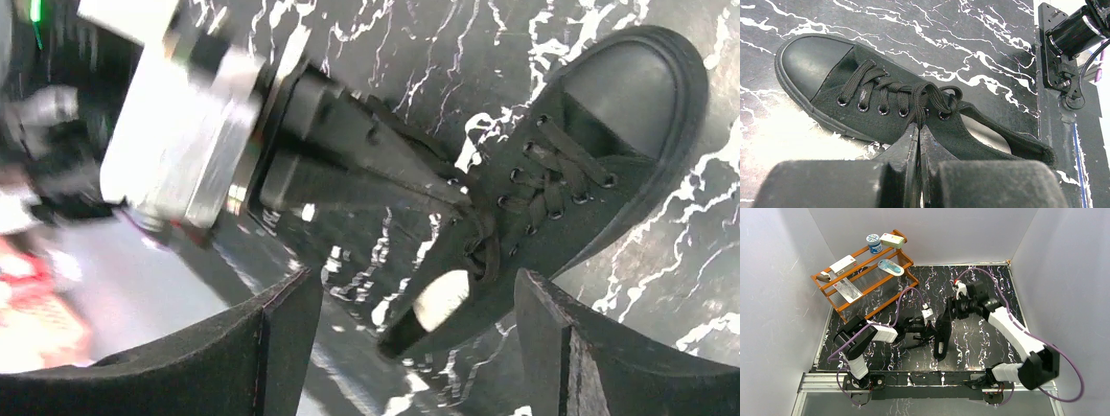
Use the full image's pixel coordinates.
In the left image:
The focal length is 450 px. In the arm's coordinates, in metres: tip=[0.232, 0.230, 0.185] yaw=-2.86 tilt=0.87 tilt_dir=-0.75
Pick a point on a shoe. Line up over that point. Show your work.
Shoe: pixel (611, 125)
Spot straight below the gripper: (532, 227)
Error right in the picture ≈ 0.037 m
Error up in the picture ≈ 0.053 m
Picture right, in the arm's axes = (cos(yaw), sin(yaw)) = (cos(-2.86), sin(-2.86)) = (-0.961, -0.278)
Picture up, in the arm's axes = (-sin(yaw), cos(yaw)) = (0.278, -0.961)
Move = error right · picture right + error up · picture up = 0.037 · (-0.961, -0.278) + 0.053 · (0.278, -0.961) = (-0.021, -0.061) m
Goal = tip + move = (0.232, 0.230) + (-0.021, -0.061) = (0.211, 0.169) m
Distance to move = √((-0.021)² + (-0.061)²) = 0.065 m
Lined up to begin with (within 0.02 m)? 0.065 ≥ 0.02, so no
